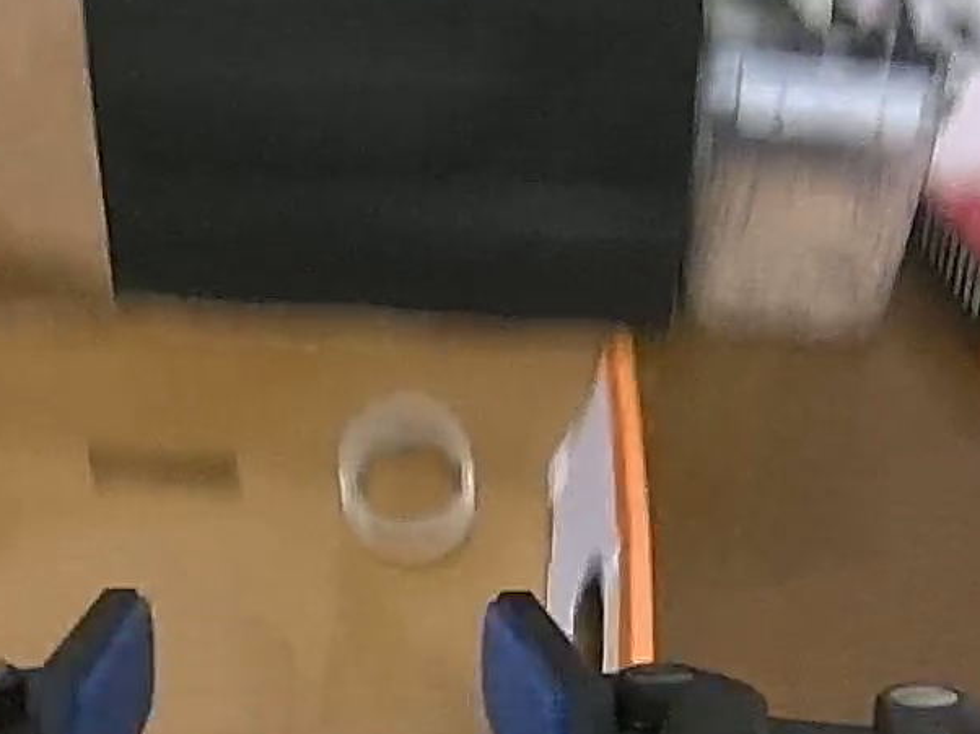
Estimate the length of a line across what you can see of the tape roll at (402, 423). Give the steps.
Physical size ≈ 5.9 cm
Opposite edges: (407, 393), (407, 563)
Size in the image = 563 − 393 = 170 px
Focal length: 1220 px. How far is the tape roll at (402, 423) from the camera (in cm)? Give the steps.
Depth = focal length × physical size / size in the image = 1220 × 5.9 / 170 = 42.3 cm
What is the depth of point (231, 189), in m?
0.524
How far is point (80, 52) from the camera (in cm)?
53.5
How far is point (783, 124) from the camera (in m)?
0.464
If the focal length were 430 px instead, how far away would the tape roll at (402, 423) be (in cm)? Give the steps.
Depth = focal length × physical size / size in the image = 430 × 5.9 / 170 = 14.9 cm
